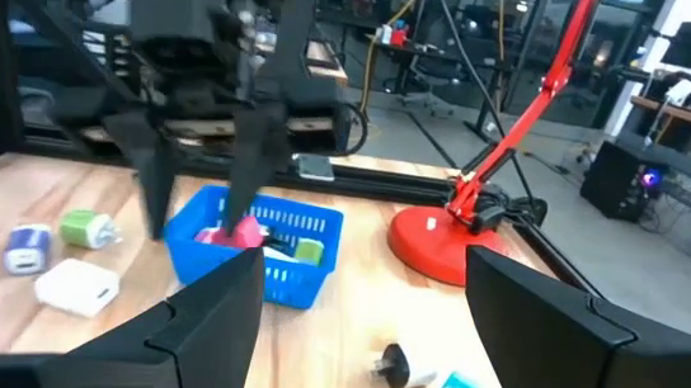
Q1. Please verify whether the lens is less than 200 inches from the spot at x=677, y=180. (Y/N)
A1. Y

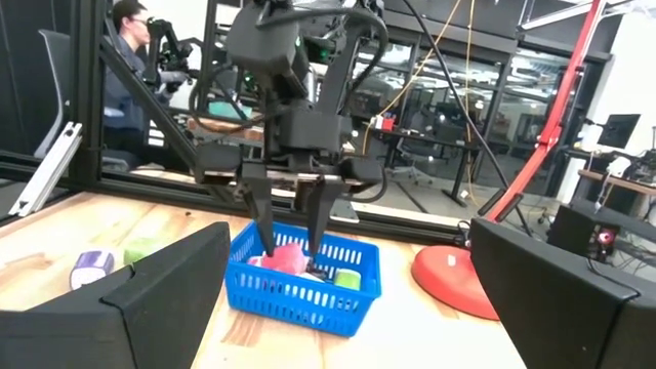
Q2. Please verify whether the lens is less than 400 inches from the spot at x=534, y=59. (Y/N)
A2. Y

